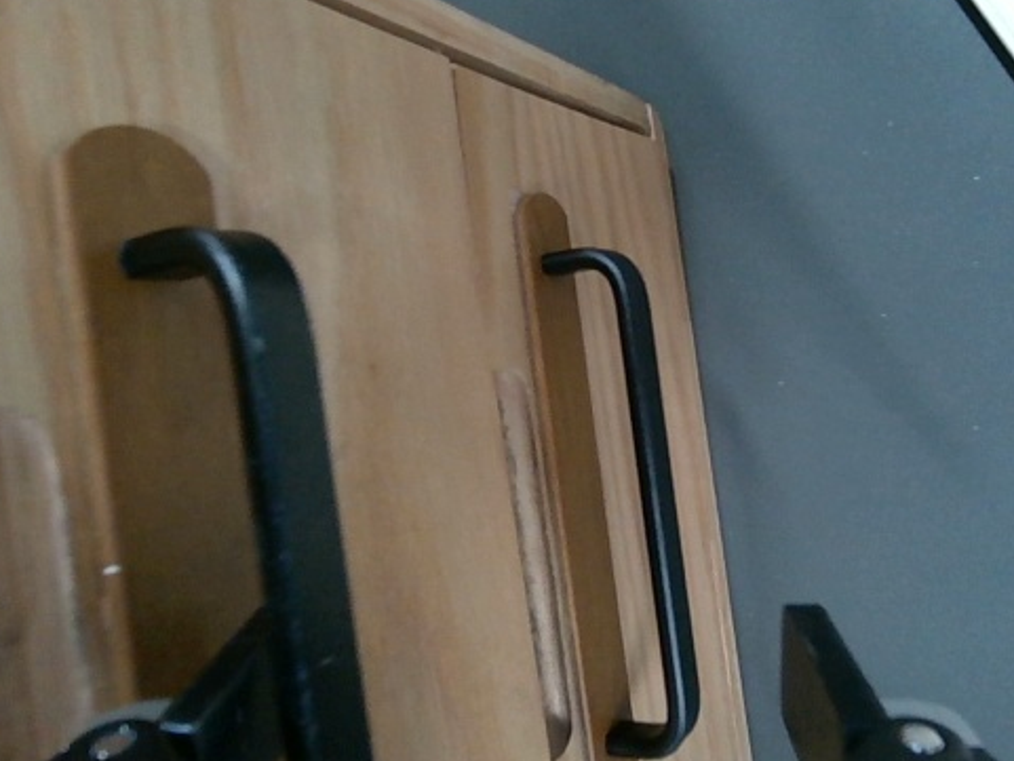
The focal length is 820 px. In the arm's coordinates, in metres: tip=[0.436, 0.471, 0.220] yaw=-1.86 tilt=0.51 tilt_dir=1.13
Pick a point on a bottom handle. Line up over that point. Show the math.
Bottom handle: at (652, 509)
Where the gripper would land: (823, 428)
Gap right in the image ~ -0.025 m
Gap up in the image ~ -0.008 m
Image right, in the arm's axes = (cos(yaw), sin(yaw)) = (cos(-1.86), sin(-1.86)) = (-0.285, -0.958)
Image up, in the arm's axes = (-sin(yaw), cos(yaw)) = (0.958, -0.285)
Move = gap right * image right + gap up * image up = -0.025 * (-0.285, -0.958) + (-0.008) * (0.958, -0.285) = (-0.001, 0.026) m
Target = tip + move = (0.436, 0.471) + (-0.001, 0.026) = (0.435, 0.497) m
Length of the move = sqrt((-0.001)**2 + 0.026**2) = 0.026 m
Lined up before moving (within 0.02 m)? 0.026 >= 0.02, so no
